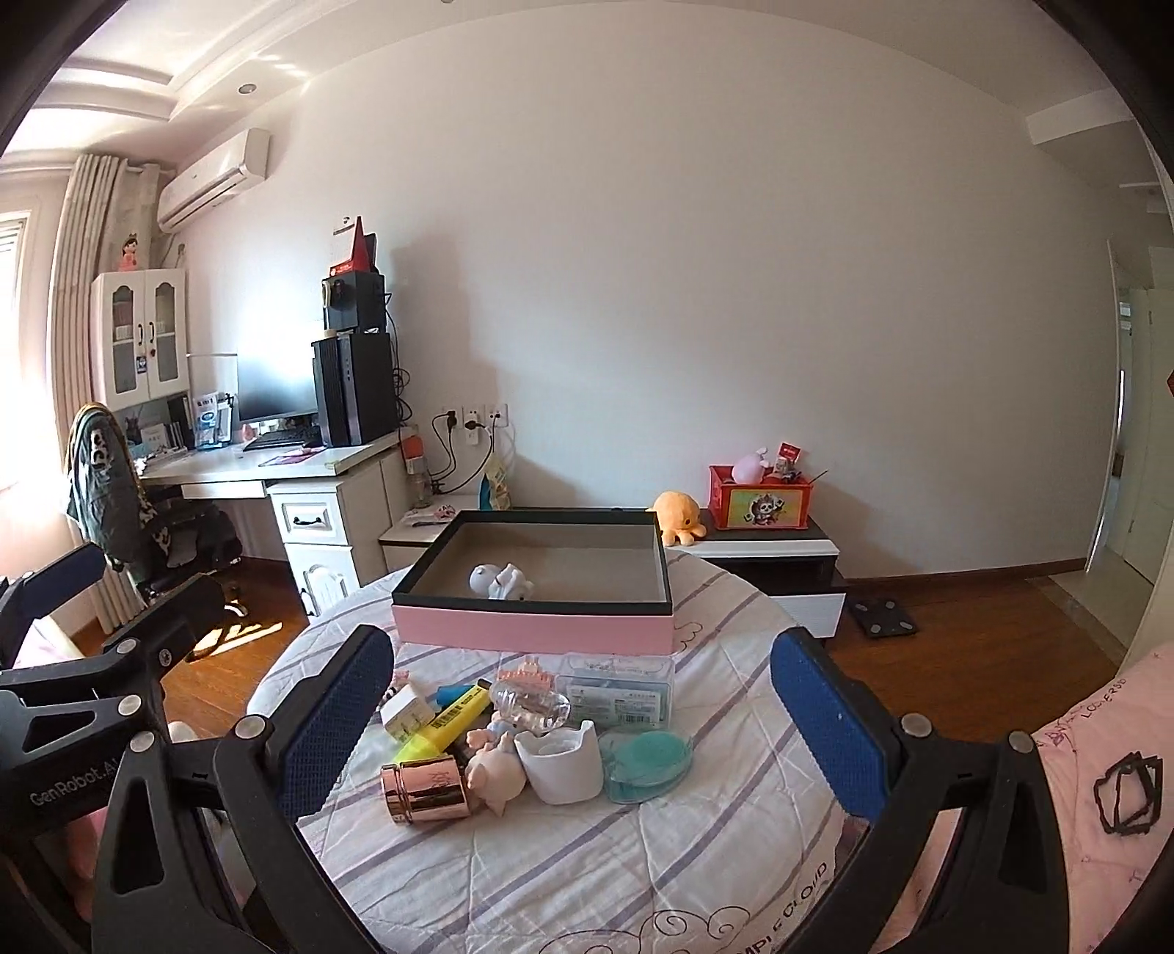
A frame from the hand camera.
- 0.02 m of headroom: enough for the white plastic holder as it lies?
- No
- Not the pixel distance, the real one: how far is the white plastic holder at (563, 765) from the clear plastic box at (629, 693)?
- The direct distance between the white plastic holder at (563, 765) and the clear plastic box at (629, 693) works out to 0.082 m.
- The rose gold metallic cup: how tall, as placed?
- The rose gold metallic cup rises 0.039 m from the tabletop.
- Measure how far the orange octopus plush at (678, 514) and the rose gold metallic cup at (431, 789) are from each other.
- The direct distance between the orange octopus plush at (678, 514) and the rose gold metallic cup at (431, 789) works out to 1.192 m.
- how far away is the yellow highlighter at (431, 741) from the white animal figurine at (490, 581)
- The real-world distance between the white animal figurine at (490, 581) and the yellow highlighter at (431, 741) is approximately 0.214 m.
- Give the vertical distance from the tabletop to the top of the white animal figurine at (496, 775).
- Measured up from the tabletop, the highest point of the white animal figurine at (496, 775) is at 0.038 m.
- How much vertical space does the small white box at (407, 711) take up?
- In this pose, the height of the small white box at (407, 711) is 0.038 m.
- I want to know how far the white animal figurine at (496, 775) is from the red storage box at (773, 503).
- The actual distance between the white animal figurine at (496, 775) and the red storage box at (773, 503) is close to 1.342 m.
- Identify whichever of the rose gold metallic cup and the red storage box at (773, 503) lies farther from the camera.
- Of the two, the rose gold metallic cup and the red storage box at (773, 503), the farther is the red storage box.
